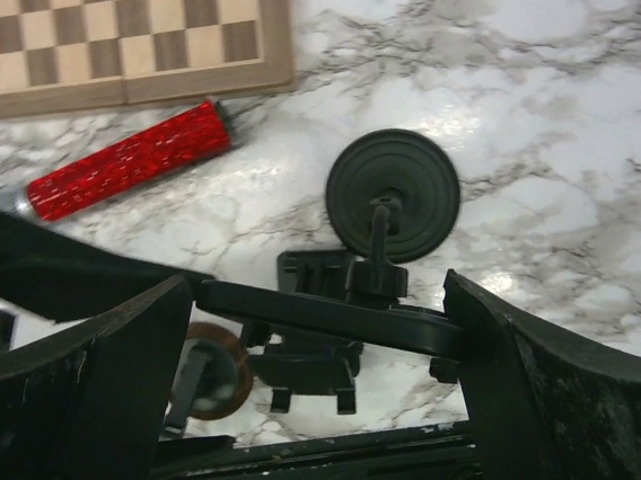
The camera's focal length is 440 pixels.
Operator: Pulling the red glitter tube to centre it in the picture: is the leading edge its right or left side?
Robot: right
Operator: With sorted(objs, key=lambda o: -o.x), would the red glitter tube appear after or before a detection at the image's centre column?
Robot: after
